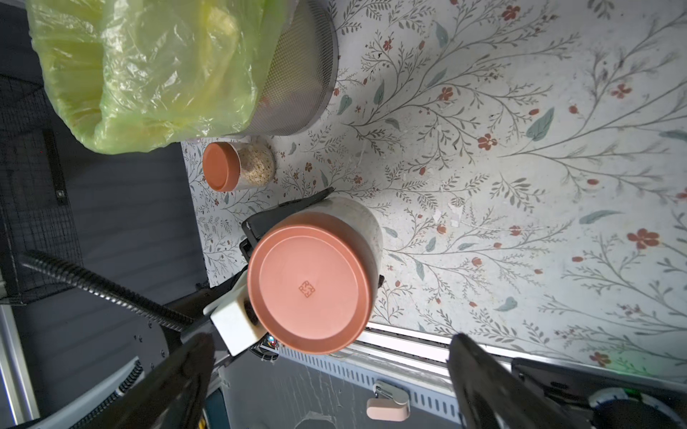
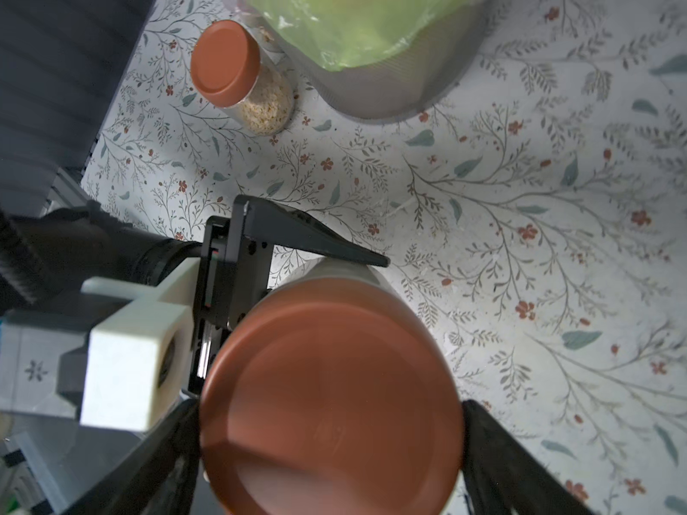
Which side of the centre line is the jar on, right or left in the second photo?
Left
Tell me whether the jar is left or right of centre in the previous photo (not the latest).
Left
